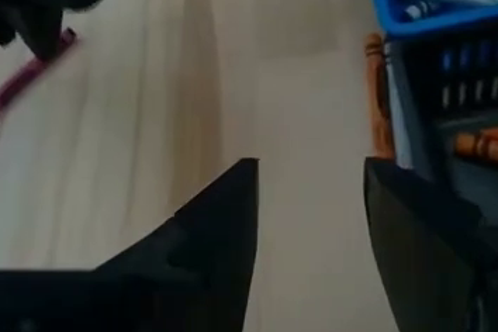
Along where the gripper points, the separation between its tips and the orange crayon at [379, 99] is 4.1 inches.
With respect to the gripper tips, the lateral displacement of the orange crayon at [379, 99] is 1.4 inches right.
